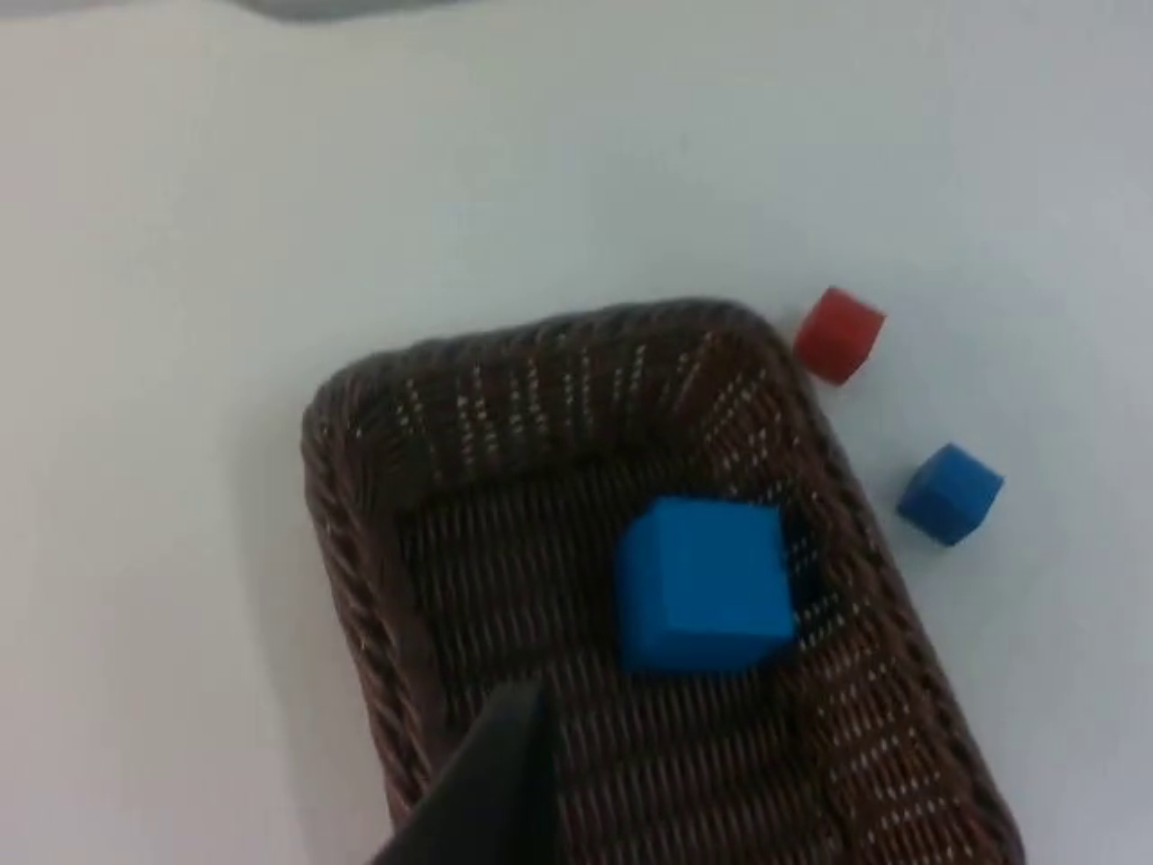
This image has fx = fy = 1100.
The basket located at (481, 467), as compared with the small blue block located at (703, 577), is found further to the left in the image.
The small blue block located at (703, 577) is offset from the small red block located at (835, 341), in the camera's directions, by 7.1 cm left, 9.4 cm down and 11.0 cm back.
